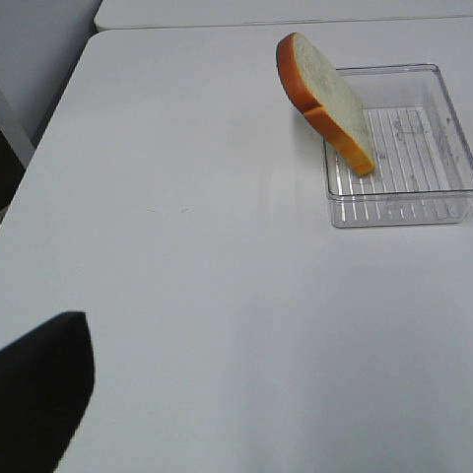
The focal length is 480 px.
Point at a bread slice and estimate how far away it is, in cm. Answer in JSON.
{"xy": [313, 84], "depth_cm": 43.5}
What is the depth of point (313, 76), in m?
0.44
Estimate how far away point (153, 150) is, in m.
0.53
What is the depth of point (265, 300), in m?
0.41
